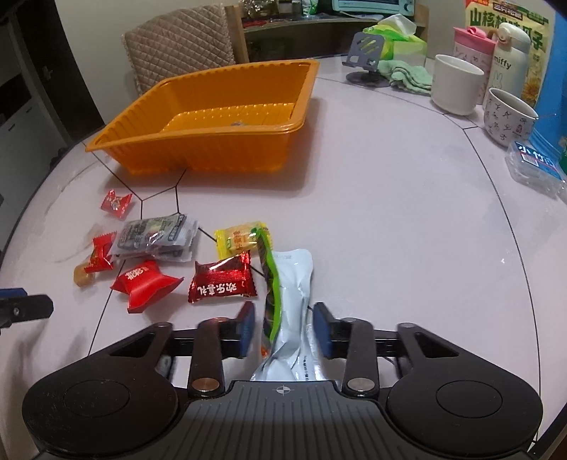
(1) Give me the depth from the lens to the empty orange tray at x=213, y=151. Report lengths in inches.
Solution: 10.0
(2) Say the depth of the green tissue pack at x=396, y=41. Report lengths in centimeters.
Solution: 38.3
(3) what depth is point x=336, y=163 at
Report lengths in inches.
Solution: 10.7
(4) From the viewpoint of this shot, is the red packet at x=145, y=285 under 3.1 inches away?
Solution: no
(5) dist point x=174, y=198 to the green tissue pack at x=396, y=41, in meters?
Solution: 0.517
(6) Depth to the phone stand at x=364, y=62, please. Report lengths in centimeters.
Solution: 36.1
